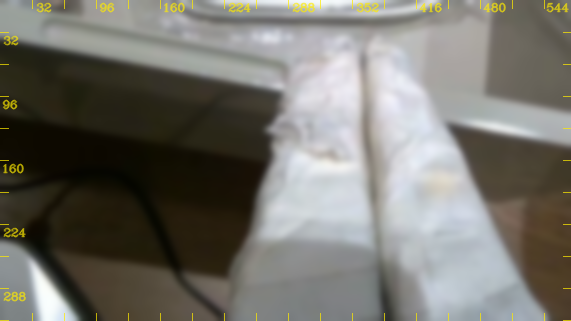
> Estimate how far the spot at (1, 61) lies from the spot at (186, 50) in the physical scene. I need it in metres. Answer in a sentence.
The distance is about 0.11 m.
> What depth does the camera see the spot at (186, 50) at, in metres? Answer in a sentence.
It's 0.30 m away.
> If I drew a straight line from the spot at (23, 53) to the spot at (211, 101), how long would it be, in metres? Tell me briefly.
Around 0.10 m, point to point.
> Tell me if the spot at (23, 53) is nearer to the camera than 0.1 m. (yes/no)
No.
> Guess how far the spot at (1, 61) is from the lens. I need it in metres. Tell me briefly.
0.34 m.
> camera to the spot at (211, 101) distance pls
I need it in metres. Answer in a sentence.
That's 0.35 m.
